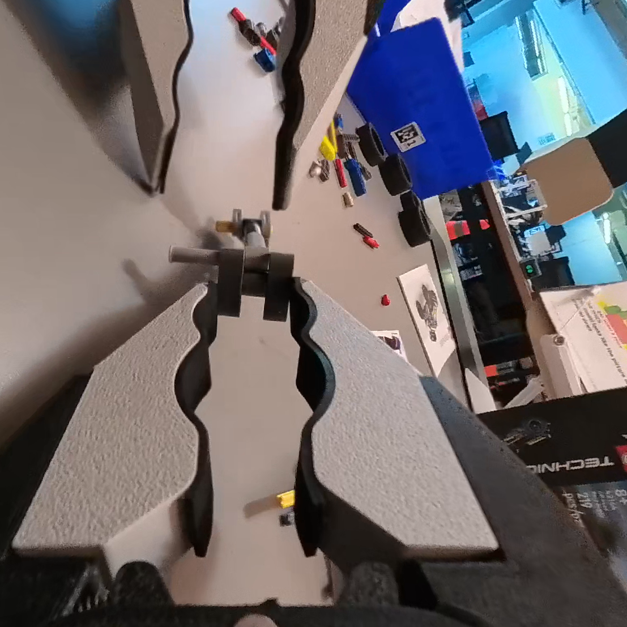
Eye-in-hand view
- Check which of the spot at (0,50) and the spot at (423,4) is farther from the camera.
[A] the spot at (423,4)
[B] the spot at (0,50)
- A
- Range to the spot at (107,328)?
[A] 8.4 cm
[B] 5.5 cm
[C] 19.7 cm
[D] 12.9 cm
- D
- i need the depth for the spot at (192,346)
[A] 44.1 cm
[B] 9.9 cm
[C] 20.9 cm
[D] 4.7 cm
- B
